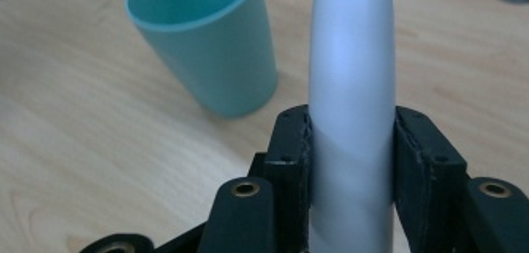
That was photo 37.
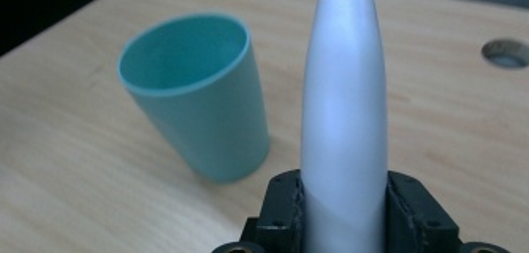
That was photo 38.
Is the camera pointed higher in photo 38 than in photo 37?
yes
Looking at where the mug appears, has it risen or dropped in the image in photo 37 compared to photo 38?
risen
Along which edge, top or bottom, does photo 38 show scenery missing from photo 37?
top
